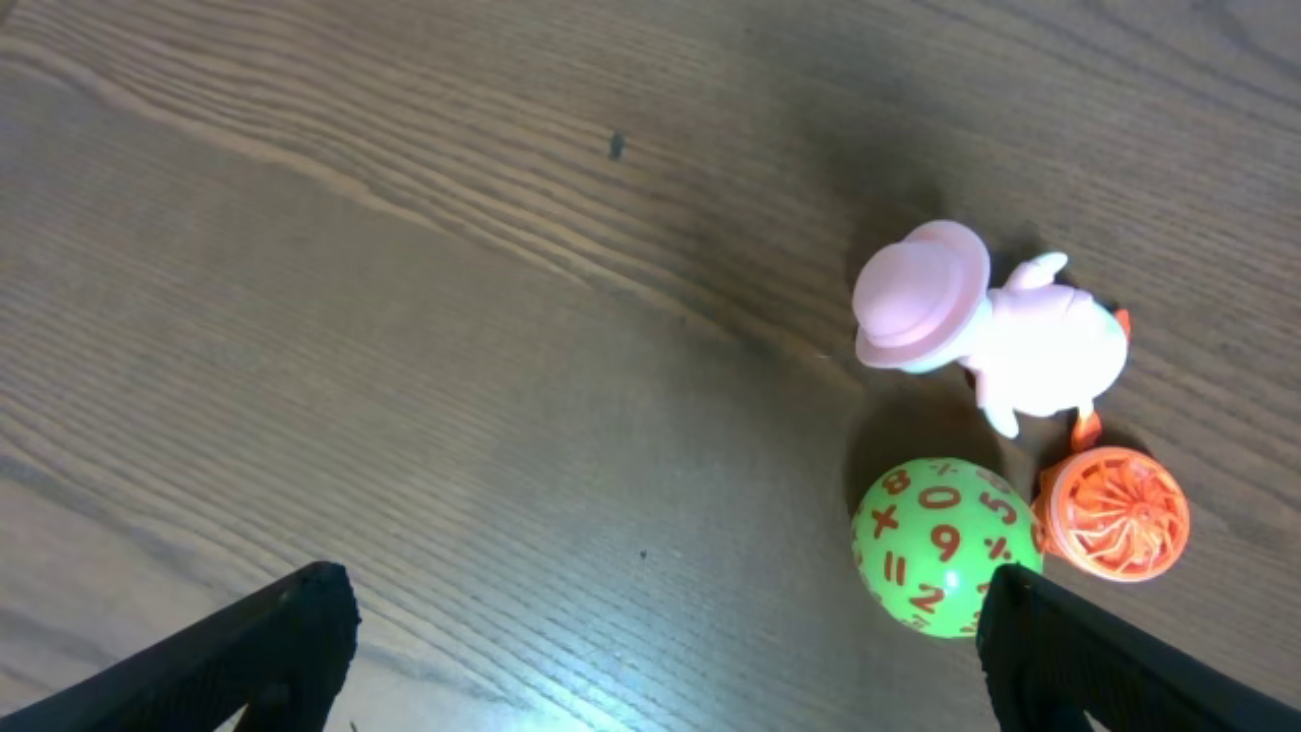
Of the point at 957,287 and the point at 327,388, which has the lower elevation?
point at 327,388
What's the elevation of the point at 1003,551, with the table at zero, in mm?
65
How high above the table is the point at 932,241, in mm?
46
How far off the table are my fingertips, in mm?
201
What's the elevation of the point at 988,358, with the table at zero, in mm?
32
